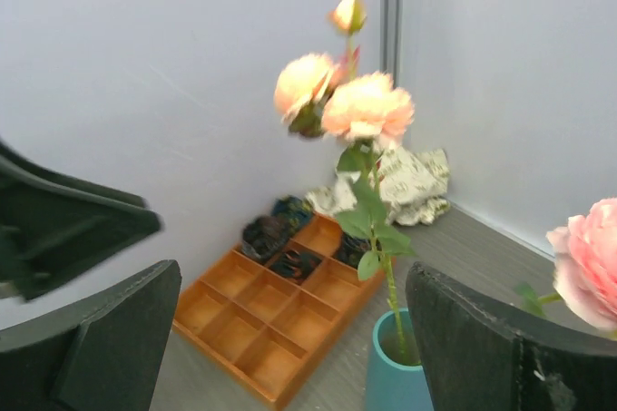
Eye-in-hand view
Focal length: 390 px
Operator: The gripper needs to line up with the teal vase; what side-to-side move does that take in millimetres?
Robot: 110 mm to the right.
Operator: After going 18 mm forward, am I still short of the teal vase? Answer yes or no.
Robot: Yes.
